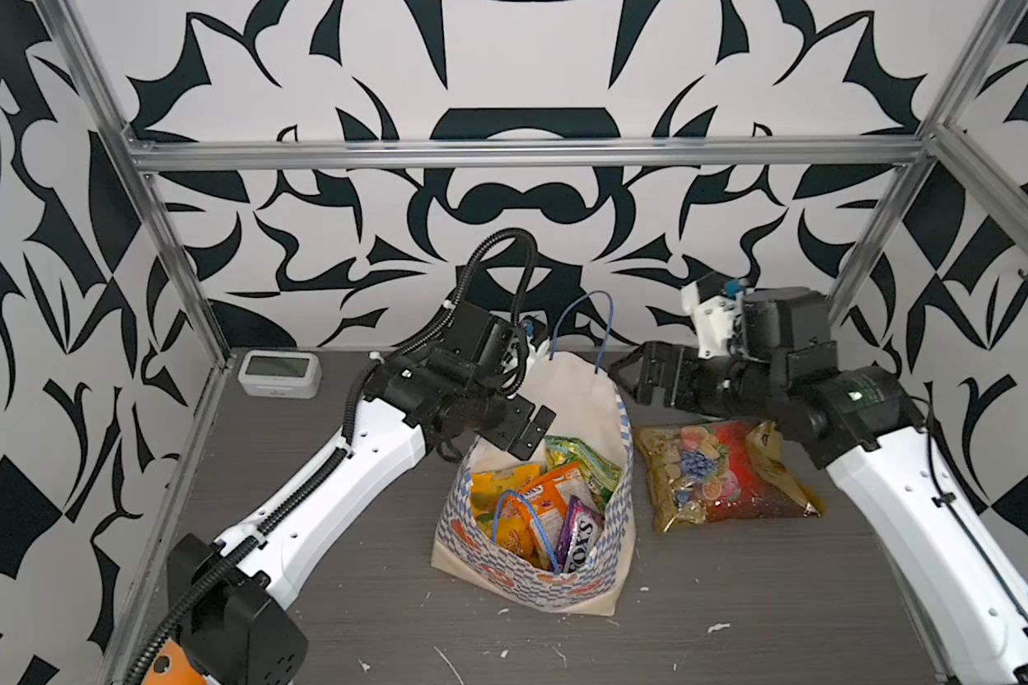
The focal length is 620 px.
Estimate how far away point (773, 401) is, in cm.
53.5
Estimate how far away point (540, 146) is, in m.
0.948
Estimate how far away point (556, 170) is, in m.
0.996
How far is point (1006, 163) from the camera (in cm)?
82.2
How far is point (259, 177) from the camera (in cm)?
99.9
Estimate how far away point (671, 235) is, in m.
1.094
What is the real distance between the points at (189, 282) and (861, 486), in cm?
108.7
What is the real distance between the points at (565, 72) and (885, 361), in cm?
71.1
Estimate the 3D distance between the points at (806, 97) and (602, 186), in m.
0.311
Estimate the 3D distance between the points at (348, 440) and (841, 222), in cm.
96.3
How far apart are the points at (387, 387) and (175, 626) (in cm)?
25.6
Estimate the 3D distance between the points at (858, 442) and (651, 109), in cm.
66.2
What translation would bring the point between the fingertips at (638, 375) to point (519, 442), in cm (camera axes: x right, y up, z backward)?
-14.1, -7.9, 0.8
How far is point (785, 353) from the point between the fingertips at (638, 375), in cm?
21.9
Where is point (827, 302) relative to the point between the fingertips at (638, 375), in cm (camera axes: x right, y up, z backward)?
11.0, 4.8, 20.8
